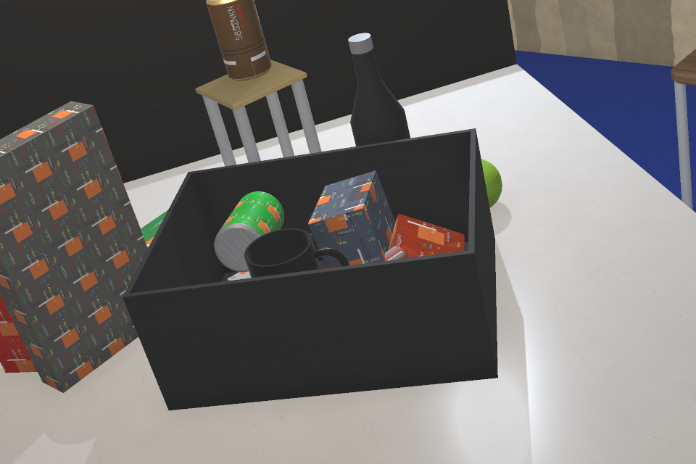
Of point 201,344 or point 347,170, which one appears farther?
point 347,170

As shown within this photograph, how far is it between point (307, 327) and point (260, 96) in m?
0.411

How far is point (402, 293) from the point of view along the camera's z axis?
1.088 metres

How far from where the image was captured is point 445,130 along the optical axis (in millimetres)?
1713

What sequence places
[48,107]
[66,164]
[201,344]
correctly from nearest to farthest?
[201,344], [66,164], [48,107]

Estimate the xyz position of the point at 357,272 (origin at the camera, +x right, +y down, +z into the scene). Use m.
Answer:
(0.010, 0.043, 1.079)

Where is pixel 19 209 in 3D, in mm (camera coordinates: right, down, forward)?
(-394, -27, 1201)

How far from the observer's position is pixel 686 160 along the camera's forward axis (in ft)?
8.992

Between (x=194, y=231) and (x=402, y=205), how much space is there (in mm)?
285

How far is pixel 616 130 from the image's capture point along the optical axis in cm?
340.2

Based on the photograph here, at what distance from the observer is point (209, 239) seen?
4.641 ft

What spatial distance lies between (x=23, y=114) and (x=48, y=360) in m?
0.645

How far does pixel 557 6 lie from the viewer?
3.952 metres

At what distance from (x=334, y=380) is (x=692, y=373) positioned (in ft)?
1.295

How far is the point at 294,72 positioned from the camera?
1435 millimetres

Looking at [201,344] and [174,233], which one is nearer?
[201,344]

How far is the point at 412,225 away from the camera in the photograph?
132.0 cm
